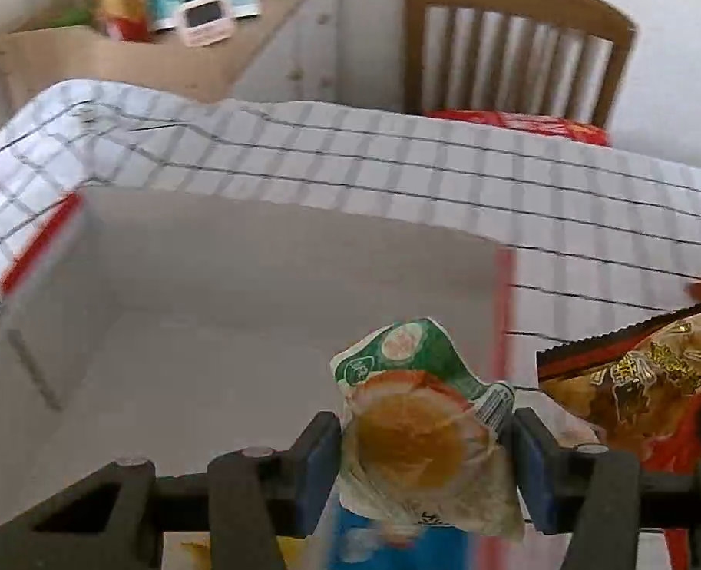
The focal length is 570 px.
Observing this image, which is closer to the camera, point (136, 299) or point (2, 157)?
point (136, 299)

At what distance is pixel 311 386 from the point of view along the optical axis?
36.6cm

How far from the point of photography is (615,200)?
0.506 metres

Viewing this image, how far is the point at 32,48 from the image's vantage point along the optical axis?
0.607m

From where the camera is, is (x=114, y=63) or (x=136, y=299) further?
(x=114, y=63)

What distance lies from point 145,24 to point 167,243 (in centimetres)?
42.2

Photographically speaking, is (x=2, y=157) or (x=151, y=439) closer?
(x=151, y=439)

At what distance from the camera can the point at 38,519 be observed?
0.075 m

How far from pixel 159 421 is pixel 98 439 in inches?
1.71

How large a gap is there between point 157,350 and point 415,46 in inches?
36.32

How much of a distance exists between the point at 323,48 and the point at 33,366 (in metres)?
0.878

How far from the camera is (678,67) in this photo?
3.350ft

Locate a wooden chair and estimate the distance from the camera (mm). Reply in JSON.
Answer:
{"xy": [515, 43], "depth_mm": 1059}

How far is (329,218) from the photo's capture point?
1.063 ft

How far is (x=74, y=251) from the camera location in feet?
1.135

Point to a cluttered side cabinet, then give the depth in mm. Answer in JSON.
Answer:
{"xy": [169, 66], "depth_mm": 610}

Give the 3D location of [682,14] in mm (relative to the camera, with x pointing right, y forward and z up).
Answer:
(662, 940, 563)

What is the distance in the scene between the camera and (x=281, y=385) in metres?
0.367

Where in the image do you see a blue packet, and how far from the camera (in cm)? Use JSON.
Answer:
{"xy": [386, 550], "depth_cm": 24.4}

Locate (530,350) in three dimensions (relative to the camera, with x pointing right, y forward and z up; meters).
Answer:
(0.125, 0.386, -0.046)
